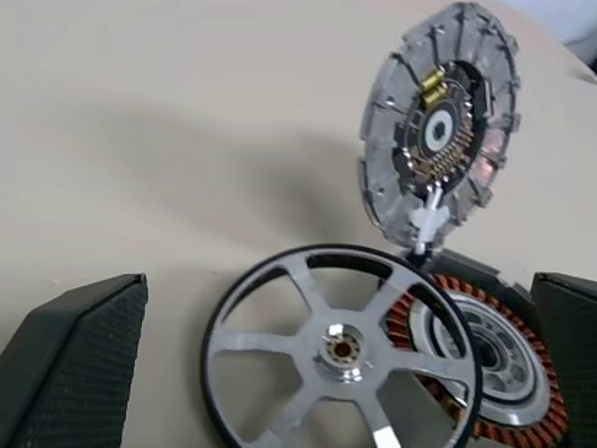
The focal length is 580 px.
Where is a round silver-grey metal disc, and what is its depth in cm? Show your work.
Position in the image: (342, 353)
Edge pixels: (202, 375), (480, 375)
Span in the image = 480 - 202 = 278 px
True span: about 8.7 cm
Distance from the camera = focal length * true span / span in the image = 580 * 8.7 / 278 = 18.2 cm
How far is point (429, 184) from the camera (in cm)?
22.9
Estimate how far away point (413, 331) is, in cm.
20.0
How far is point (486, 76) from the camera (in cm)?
22.4
